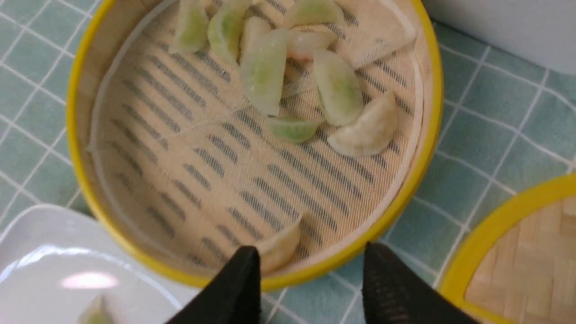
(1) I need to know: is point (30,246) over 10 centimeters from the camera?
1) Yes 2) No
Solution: 1
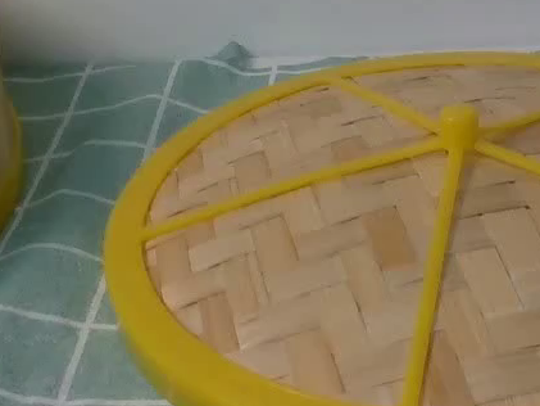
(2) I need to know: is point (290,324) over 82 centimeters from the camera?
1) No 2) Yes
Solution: 1
